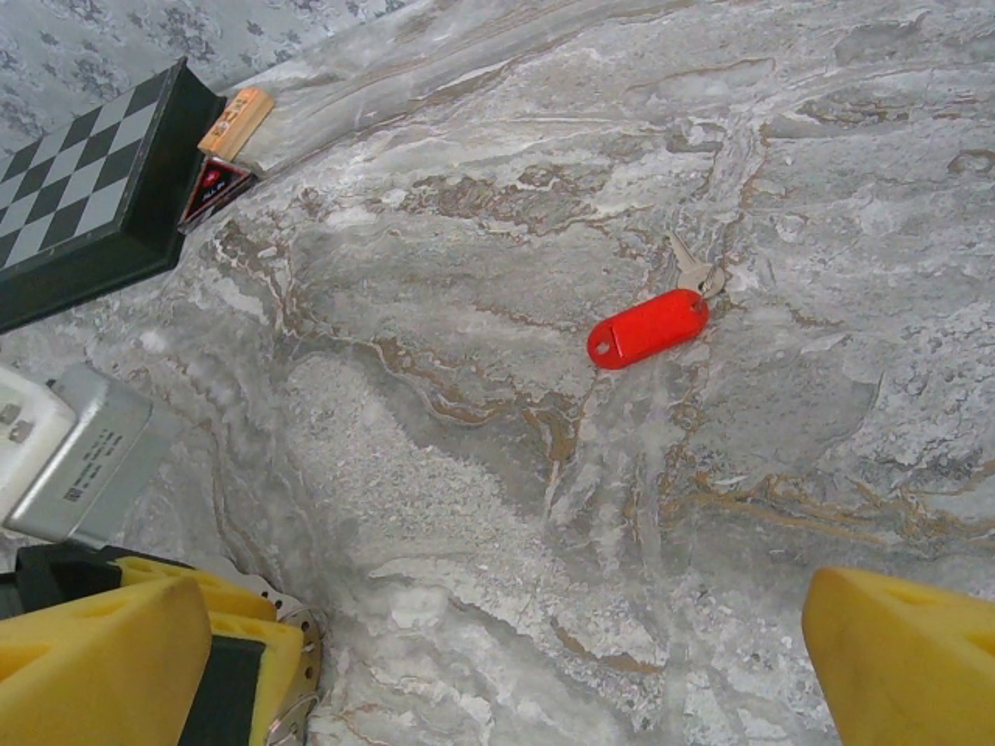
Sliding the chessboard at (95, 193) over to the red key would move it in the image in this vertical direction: down.
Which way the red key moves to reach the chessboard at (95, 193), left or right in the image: left.
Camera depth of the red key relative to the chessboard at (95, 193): closer.
